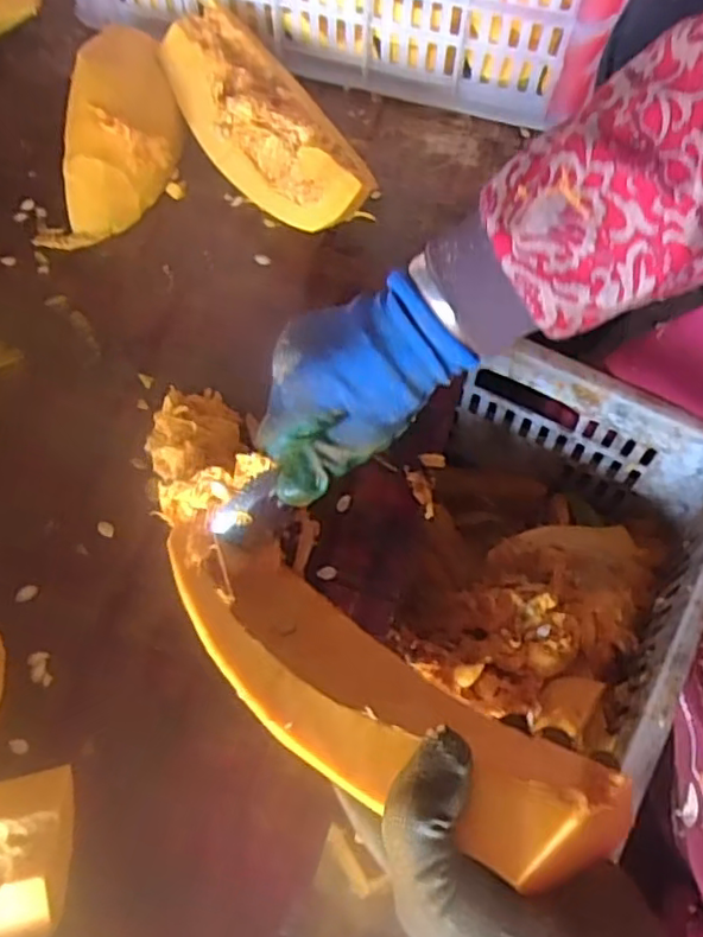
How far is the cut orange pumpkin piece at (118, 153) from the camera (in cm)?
57.8
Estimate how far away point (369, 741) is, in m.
0.309
